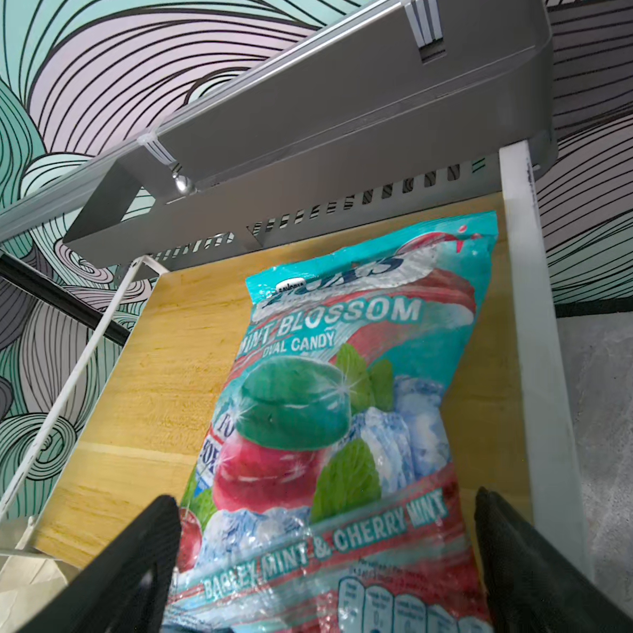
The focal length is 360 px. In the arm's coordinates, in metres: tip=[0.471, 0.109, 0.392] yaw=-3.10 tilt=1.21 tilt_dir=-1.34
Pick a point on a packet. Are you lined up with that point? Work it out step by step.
Packet: at (325, 538)
Spot straight below the gripper: (336, 522)
Gap right in the picture ≈ -0.004 m
Gap up in the picture ≈ -0.004 m
Picture right, in the arm's axes = (cos(yaw), sin(yaw)) = (cos(-3.10), sin(-3.10)) = (-0.999, -0.042)
Picture up, in the arm's axes = (-sin(yaw), cos(yaw)) = (0.042, -0.999)
Move = gap right * picture right + gap up * picture up = -0.004 * (-0.999, -0.042) + (-0.004) * (0.042, -0.999) = (0.004, 0.004) m
Goal = tip + move = (0.471, 0.109) + (0.004, 0.004) = (0.475, 0.113) m
Length of the move = sqrt(0.004^2 + 0.004^2) = 0.006 m
Lined up (within 0.02 m)? 0.006 < 0.02, so yes
